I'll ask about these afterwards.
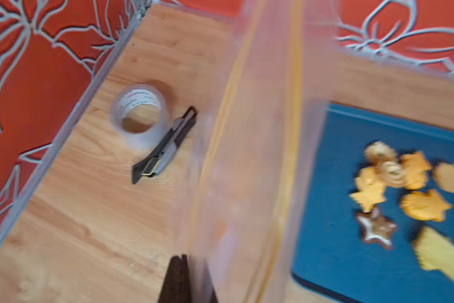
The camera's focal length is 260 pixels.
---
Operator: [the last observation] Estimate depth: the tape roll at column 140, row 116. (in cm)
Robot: 45.2
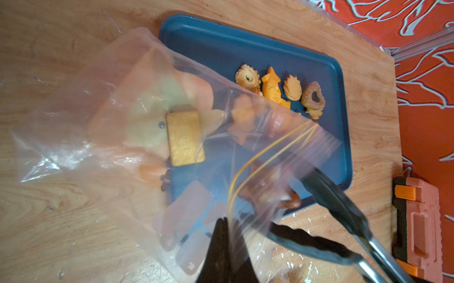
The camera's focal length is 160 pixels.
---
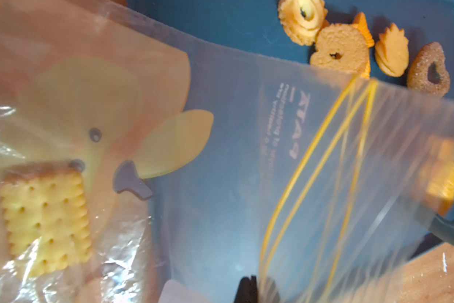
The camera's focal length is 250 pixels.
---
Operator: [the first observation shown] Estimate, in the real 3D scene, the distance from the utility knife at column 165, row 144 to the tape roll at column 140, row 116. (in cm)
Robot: 7.8
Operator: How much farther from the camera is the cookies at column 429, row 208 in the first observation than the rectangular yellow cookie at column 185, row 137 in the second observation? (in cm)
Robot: 15.2
